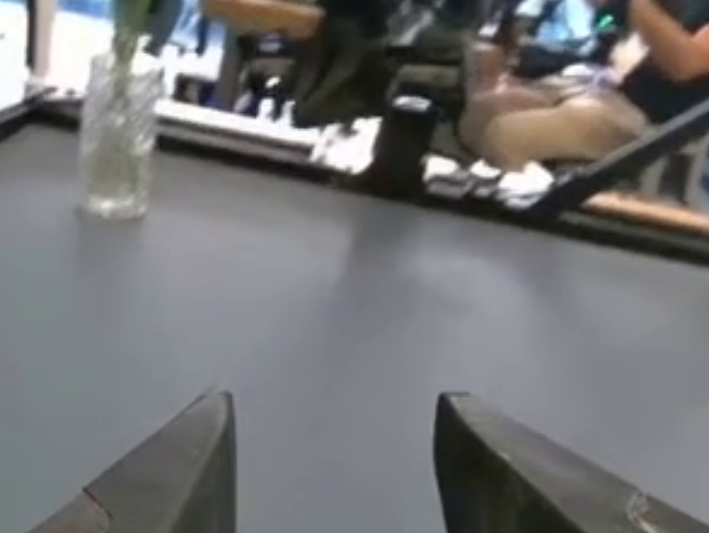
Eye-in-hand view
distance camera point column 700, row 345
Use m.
Maybe 0.608 metres.
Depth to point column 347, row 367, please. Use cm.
Maybe 46.6 centimetres.
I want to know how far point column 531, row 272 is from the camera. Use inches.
The camera is 26.4 inches from point column 531, row 272.
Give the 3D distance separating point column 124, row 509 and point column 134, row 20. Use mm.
~534 millimetres
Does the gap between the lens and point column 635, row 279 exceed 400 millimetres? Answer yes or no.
yes
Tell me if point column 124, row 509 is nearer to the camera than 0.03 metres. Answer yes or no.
no
